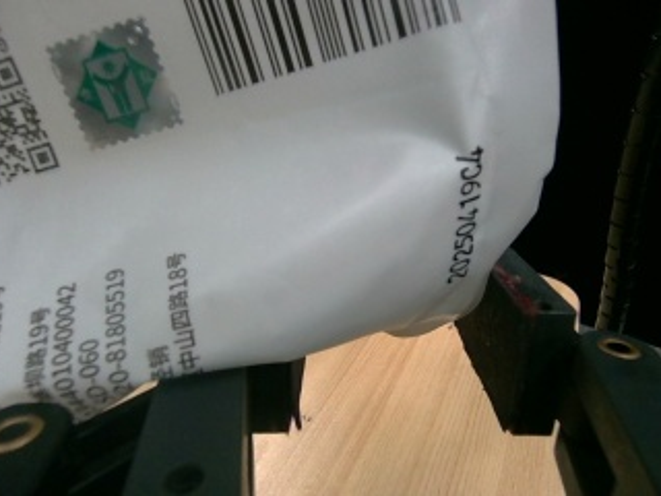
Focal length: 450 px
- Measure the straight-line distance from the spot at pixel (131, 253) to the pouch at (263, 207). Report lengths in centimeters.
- 2cm.
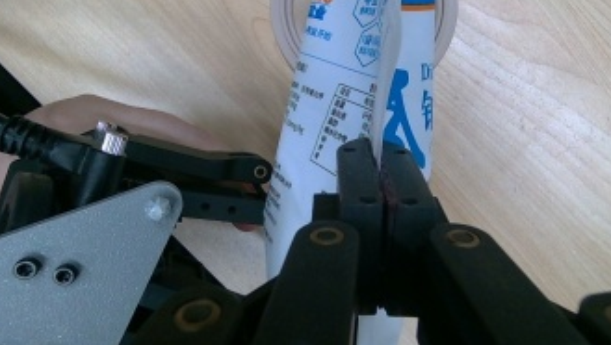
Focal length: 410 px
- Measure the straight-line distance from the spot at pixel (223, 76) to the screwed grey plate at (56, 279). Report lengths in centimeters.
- 19cm.
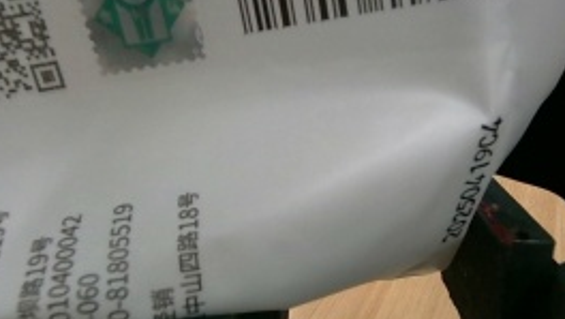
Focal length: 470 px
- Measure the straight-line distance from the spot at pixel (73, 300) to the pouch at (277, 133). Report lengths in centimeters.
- 4cm.
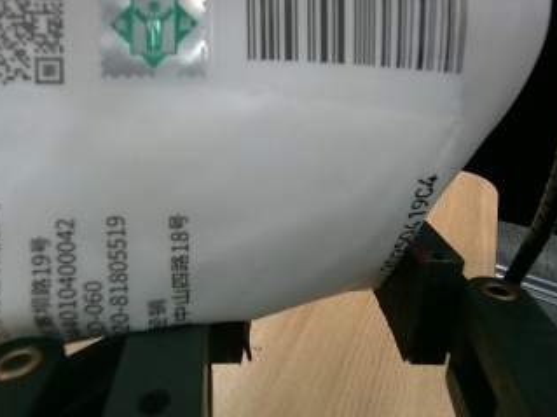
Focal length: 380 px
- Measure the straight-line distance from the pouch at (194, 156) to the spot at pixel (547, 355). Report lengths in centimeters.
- 6cm.
